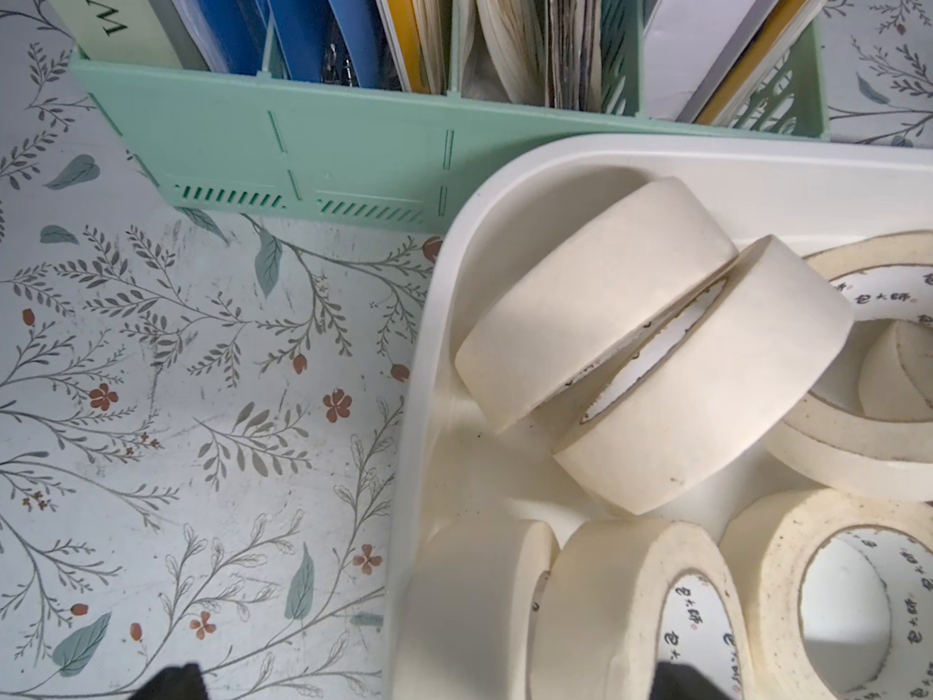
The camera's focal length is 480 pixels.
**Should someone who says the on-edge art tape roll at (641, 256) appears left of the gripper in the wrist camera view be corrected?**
yes

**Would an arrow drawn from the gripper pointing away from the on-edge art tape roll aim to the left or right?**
left

